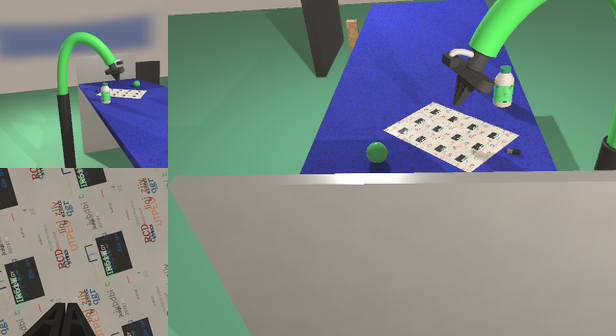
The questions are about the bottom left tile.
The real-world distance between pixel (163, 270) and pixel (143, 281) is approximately two centimetres.
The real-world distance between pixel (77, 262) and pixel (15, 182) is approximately seven centimetres.
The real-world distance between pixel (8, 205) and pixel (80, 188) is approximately five centimetres.
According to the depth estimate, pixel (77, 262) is twenty centimetres from the camera.
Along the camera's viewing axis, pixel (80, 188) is twenty centimetres out.
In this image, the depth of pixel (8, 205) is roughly nineteen centimetres.
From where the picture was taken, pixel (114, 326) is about twenty centimetres away.
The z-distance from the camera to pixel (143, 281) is twenty centimetres.
